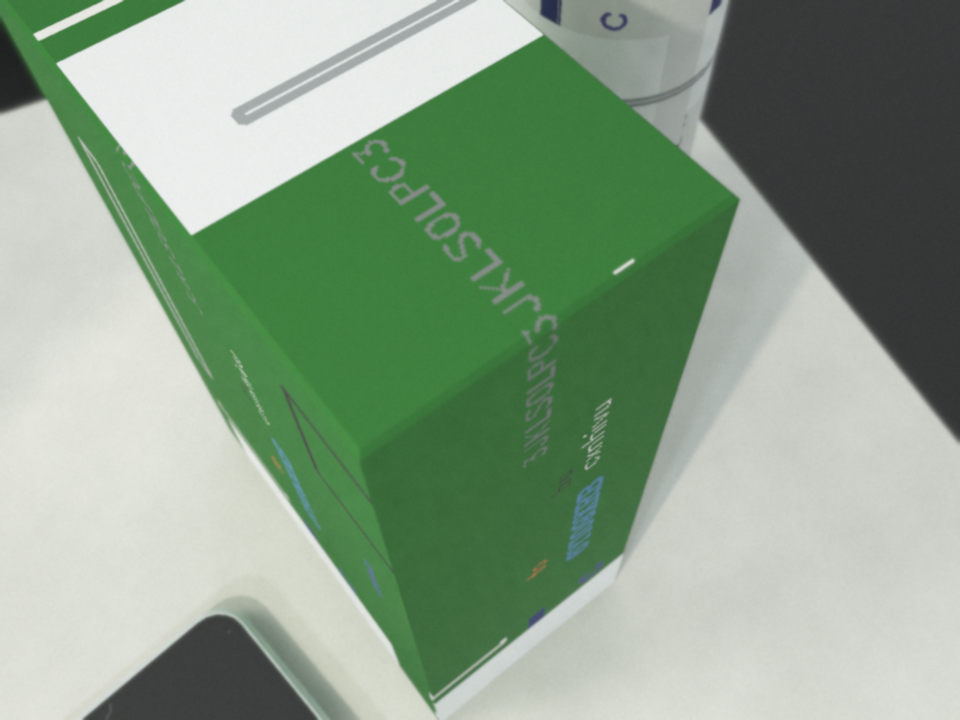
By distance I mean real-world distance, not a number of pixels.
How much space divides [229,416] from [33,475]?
74mm

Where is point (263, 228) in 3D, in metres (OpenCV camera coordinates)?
(-0.027, -0.016, 0.119)

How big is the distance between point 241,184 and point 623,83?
0.423 feet

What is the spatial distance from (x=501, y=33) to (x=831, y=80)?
4.347 ft

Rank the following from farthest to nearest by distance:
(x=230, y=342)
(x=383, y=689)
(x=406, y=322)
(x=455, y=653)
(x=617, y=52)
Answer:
(x=383, y=689) > (x=617, y=52) > (x=455, y=653) > (x=230, y=342) > (x=406, y=322)

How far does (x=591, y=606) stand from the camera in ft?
0.839

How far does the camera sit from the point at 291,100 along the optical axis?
13.0 cm

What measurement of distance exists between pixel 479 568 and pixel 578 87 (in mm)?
81

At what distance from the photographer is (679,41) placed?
219 mm

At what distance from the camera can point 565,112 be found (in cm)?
12.8

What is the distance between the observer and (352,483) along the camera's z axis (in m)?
0.119

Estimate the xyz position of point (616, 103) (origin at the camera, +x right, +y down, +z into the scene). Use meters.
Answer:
(0.018, -0.034, 0.129)

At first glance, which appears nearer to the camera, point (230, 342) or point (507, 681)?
point (230, 342)

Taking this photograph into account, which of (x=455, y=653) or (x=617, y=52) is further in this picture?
(x=617, y=52)

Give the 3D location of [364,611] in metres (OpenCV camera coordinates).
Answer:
(-0.029, 0.063, 0.240)

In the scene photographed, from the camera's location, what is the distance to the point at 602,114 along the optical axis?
128 mm

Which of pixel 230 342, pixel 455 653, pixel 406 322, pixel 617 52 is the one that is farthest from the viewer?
pixel 617 52

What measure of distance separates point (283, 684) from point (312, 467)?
0.373 ft

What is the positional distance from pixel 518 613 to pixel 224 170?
0.123 m

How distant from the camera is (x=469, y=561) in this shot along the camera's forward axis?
6.20 inches

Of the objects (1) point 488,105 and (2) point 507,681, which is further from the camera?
(2) point 507,681

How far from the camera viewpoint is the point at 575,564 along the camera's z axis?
21.1cm

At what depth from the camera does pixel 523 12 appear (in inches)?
8.89
